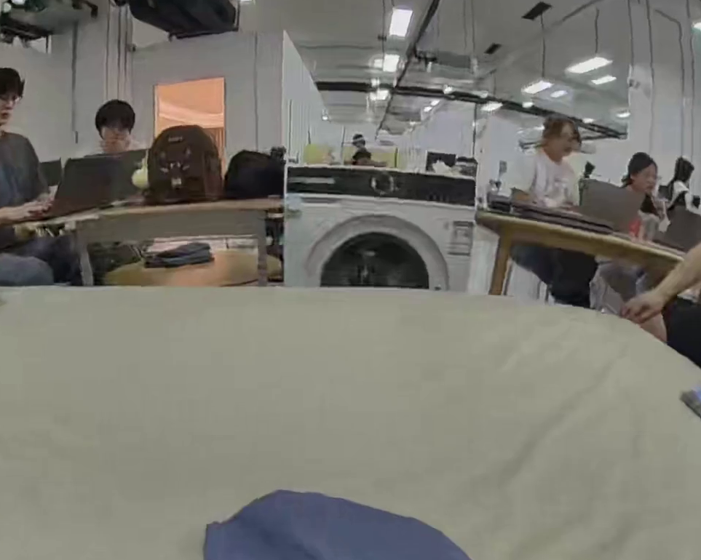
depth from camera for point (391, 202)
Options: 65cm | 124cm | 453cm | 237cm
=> 124cm
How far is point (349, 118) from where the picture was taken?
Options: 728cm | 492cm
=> 728cm
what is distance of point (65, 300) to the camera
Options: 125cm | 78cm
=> 78cm
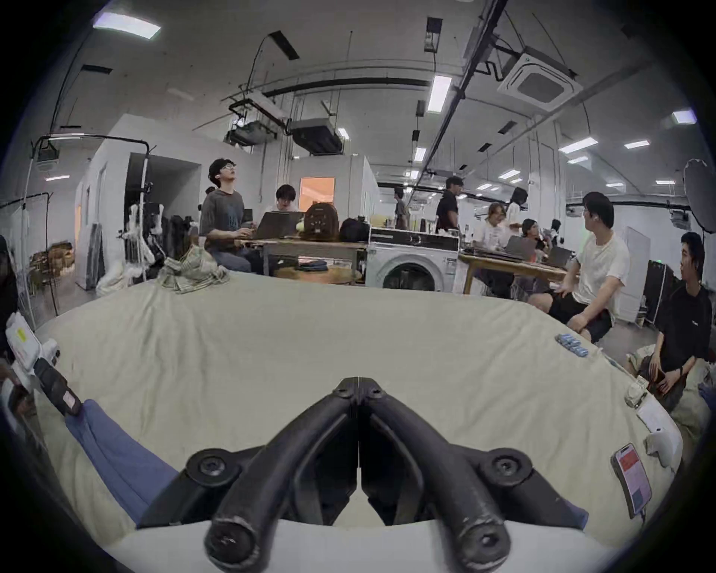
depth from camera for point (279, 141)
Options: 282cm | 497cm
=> 497cm
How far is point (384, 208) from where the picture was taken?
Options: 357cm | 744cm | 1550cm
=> 744cm
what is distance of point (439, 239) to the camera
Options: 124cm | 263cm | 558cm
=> 124cm
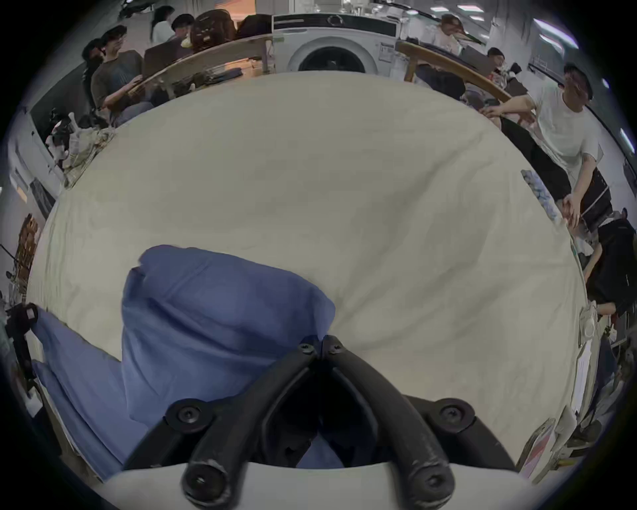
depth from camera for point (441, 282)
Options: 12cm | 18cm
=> 12cm
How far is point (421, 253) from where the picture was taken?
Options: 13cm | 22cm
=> 13cm
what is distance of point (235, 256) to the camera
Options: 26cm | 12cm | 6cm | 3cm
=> 12cm
